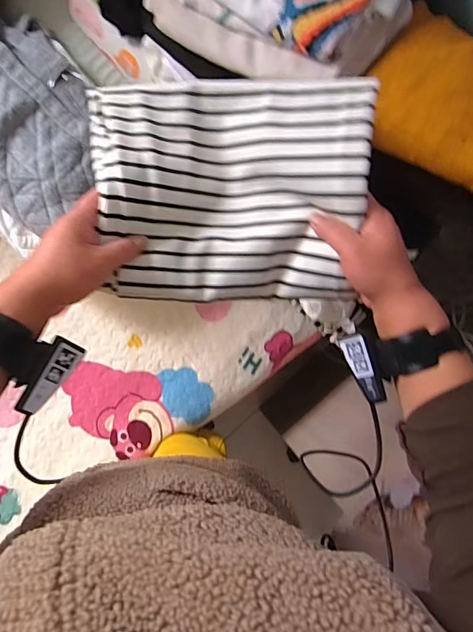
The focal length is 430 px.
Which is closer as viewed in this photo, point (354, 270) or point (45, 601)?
point (45, 601)

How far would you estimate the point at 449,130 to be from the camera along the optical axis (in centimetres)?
47.8

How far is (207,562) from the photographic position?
0.21 metres

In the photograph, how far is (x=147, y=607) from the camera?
0.650ft

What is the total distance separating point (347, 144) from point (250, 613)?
0.36m

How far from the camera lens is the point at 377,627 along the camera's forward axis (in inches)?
7.00

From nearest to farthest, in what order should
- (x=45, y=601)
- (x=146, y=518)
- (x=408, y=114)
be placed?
(x=45, y=601) → (x=146, y=518) → (x=408, y=114)

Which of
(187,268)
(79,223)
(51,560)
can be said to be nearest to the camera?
(51,560)

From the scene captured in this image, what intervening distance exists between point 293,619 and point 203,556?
0.05 m

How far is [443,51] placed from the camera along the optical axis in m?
0.51

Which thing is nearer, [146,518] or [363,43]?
[146,518]

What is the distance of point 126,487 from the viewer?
367 millimetres

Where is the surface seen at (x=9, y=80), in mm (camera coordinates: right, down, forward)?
(-352, -365, 665)

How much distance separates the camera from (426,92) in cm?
49.2

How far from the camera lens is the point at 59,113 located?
2.220ft

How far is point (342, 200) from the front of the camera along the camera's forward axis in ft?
1.30

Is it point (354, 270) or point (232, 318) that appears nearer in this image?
point (354, 270)

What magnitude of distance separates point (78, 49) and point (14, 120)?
0.23 metres

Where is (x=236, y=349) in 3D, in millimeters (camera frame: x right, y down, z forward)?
(1, 69, 891)

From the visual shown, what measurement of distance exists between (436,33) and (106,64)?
1.833 ft

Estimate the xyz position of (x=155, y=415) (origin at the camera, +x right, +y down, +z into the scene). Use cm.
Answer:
(-16.4, 20.1, 87.0)

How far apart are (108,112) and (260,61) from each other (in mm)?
226

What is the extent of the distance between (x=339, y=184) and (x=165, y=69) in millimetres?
483
